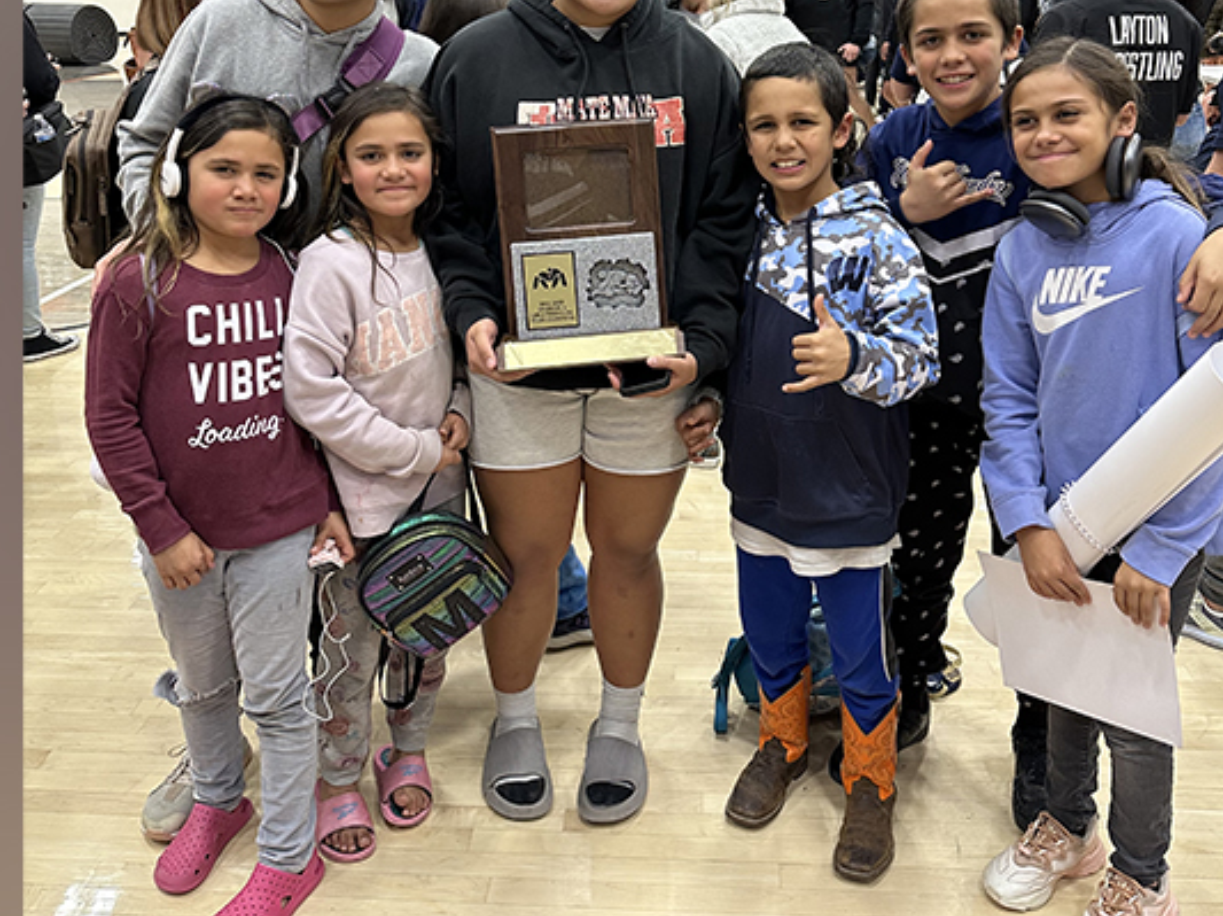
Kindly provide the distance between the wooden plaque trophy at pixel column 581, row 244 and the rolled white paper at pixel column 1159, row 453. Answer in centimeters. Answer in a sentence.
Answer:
From the wooden plaque trophy at pixel column 581, row 244 to the rolled white paper at pixel column 1159, row 453 it is 95 cm.
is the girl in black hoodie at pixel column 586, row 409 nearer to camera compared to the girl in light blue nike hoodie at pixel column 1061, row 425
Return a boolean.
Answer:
false
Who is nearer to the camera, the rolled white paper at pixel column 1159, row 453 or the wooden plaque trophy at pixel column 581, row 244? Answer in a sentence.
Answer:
Of the two, the rolled white paper at pixel column 1159, row 453 and the wooden plaque trophy at pixel column 581, row 244, the one nearest the camera is the rolled white paper.
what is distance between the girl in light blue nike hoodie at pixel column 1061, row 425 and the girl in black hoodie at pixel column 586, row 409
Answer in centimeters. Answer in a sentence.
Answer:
The straight-line distance between the girl in light blue nike hoodie at pixel column 1061, row 425 and the girl in black hoodie at pixel column 586, row 409 is 85 cm.
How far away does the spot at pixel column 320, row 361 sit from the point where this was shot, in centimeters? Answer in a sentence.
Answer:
The camera sees the spot at pixel column 320, row 361 at a depth of 255 cm.
